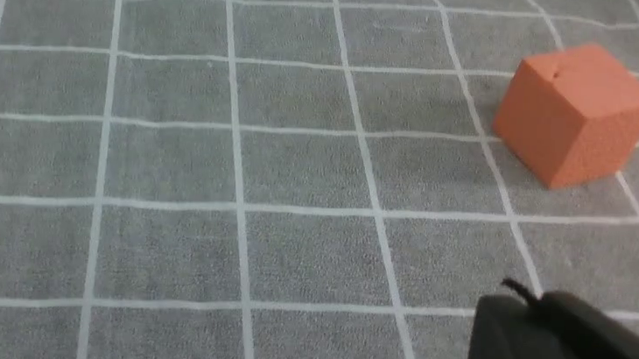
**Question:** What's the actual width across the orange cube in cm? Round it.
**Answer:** 5 centimeters

